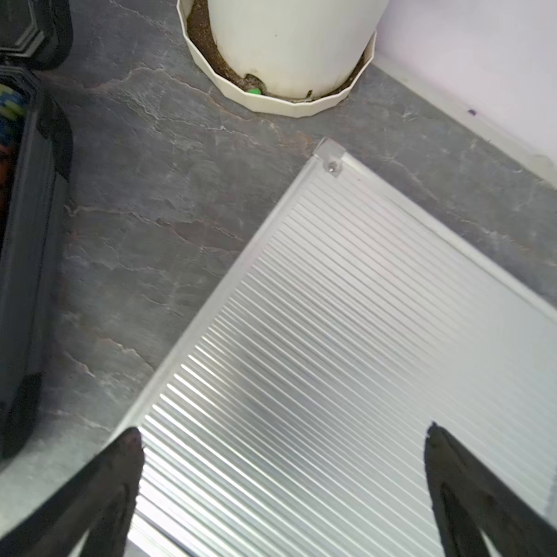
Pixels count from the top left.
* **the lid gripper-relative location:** left: 15.0 cm / up: 12.3 cm / forward: 14.9 cm
